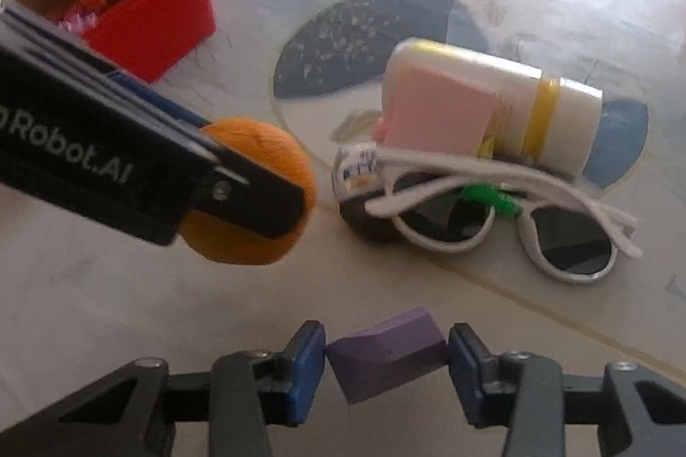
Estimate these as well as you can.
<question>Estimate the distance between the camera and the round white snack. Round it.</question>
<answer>No round white snack in view, so I can't say.</answer>
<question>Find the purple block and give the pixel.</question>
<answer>x=386, y=353</answer>
